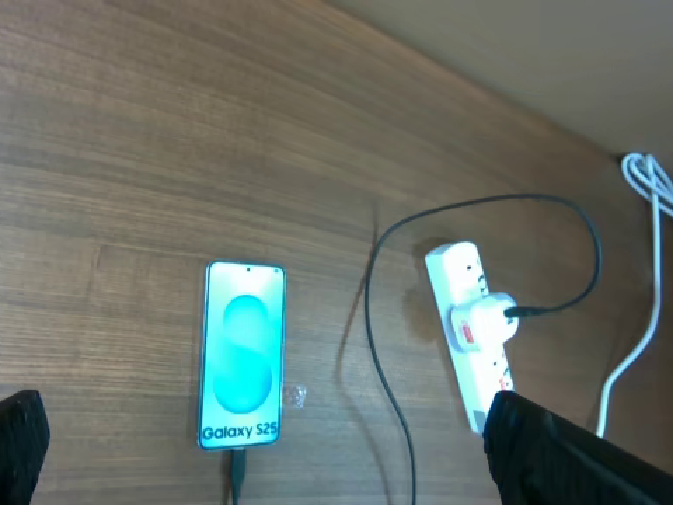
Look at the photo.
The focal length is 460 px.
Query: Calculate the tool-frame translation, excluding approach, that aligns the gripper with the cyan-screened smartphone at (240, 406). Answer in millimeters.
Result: 24 mm to the left; 195 mm down
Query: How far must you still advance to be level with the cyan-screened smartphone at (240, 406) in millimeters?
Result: 200 mm
